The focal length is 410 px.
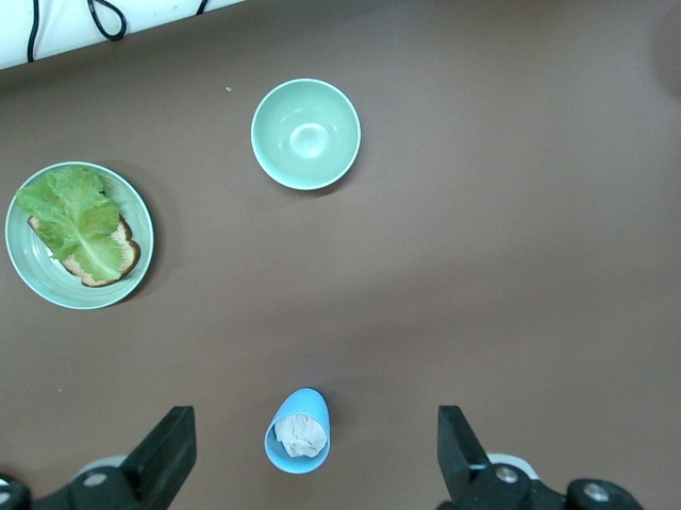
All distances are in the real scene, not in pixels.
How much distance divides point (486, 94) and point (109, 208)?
0.528 meters

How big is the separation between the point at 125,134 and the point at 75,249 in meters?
0.169

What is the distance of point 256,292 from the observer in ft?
1.901

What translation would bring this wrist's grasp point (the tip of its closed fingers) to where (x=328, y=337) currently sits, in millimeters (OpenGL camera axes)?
(-12, -48, -420)

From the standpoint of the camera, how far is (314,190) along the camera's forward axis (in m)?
0.566

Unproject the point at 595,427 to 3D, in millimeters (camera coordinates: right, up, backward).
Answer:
(364, -244, -592)

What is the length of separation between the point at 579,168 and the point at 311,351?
448 millimetres

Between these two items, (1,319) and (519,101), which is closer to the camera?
(519,101)

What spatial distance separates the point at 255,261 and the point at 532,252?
385 millimetres

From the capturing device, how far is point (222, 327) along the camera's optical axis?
23.01 inches

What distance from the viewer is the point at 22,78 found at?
55.8cm

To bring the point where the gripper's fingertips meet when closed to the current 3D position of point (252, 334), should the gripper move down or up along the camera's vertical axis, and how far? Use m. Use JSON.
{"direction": "down", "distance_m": 0.044}

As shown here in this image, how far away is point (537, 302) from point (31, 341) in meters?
0.726

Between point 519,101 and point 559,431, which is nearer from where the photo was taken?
point 519,101

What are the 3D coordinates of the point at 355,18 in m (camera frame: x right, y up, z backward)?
(0.016, 0.321, -0.545)

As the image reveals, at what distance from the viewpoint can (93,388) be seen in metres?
0.595

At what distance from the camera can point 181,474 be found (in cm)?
13.8

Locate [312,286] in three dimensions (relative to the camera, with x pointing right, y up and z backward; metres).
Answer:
(-0.044, -0.038, -0.578)

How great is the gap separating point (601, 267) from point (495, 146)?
226 millimetres

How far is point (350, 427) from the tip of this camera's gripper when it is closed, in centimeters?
46.9

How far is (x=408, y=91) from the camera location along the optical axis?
0.552 m

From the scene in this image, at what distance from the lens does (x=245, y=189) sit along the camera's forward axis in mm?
567

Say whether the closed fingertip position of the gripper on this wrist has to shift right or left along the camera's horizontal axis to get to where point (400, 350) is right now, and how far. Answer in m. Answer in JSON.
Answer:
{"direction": "right", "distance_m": 0.091}

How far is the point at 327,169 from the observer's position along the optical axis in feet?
1.786
